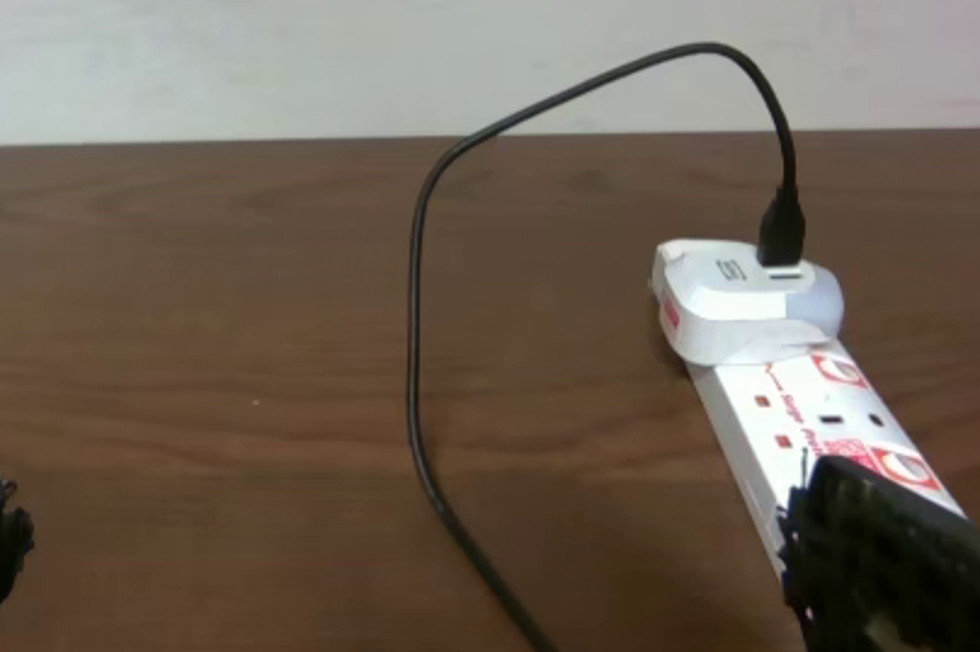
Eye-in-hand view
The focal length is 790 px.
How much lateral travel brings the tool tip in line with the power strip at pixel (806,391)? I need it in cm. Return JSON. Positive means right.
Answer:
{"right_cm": 16.3}
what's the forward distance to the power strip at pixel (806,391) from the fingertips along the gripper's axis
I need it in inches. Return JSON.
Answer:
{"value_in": 7.3}
